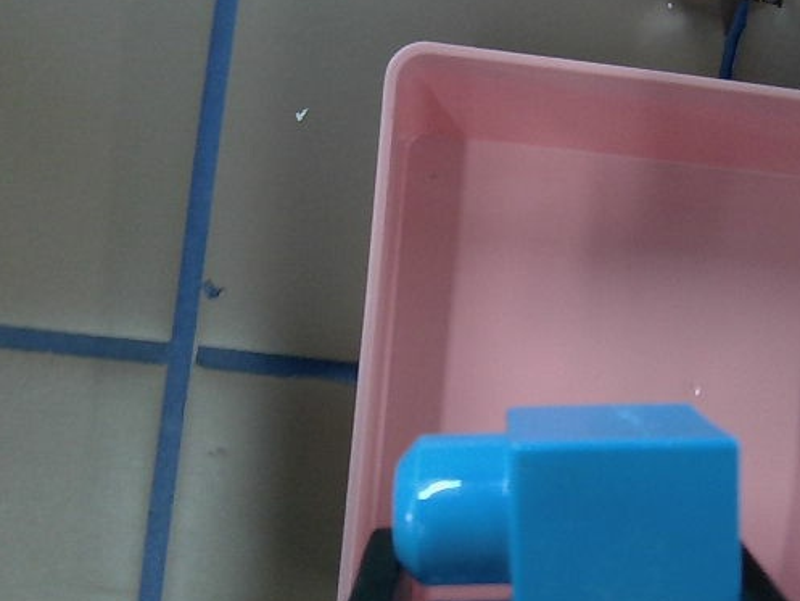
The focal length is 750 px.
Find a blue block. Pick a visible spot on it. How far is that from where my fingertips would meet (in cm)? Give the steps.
Where the fingertips would meet: pixel (564, 557), depth ≈ 16.0 cm
Blue block: pixel (601, 508), depth ≈ 12.6 cm
Forward = object depth - fingertip depth = 12.6 - 16.0 = -3.4 cm
Right of the fingertips ≈ 0.4 cm
Down from the fingertips ≈ -2.1 cm
Total distance = √(forward² + right² + down²) = √((-3.4)² + 0.4² + (-2.1)²) = 4.0 cm
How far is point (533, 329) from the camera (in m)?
0.36
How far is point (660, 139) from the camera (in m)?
0.34
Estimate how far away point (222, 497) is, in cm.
34.7
